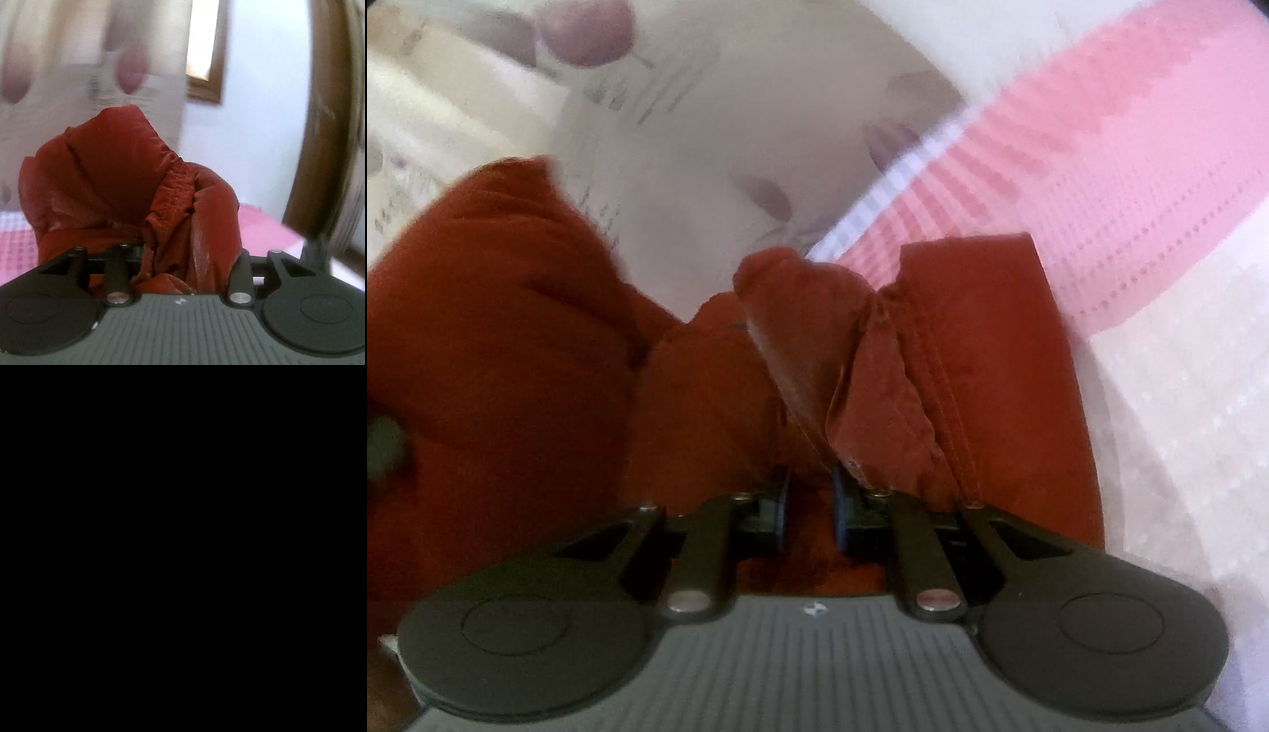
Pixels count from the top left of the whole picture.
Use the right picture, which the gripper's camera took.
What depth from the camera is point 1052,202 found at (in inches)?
7.87

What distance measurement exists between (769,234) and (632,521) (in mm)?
443

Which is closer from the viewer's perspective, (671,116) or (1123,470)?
(1123,470)

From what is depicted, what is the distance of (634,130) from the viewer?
1.242 feet

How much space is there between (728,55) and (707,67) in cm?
2.6

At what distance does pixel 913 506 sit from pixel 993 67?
42.3 cm

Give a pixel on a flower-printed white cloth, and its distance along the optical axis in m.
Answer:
(717, 140), 0.389 m

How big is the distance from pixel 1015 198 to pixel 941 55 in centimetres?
21.2

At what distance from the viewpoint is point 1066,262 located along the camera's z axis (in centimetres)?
17.0

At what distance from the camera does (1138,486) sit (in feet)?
0.31

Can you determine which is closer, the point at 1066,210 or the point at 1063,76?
the point at 1066,210

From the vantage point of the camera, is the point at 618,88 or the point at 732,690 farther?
the point at 618,88

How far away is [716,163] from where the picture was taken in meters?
0.41

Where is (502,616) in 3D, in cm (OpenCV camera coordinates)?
(-4.7, 3.7, 4.2)

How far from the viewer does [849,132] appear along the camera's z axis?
0.38 metres

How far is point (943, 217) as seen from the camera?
0.30 metres

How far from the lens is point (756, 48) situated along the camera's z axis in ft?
1.06

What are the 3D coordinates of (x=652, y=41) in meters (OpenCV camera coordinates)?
(-0.163, -0.327, 0.306)
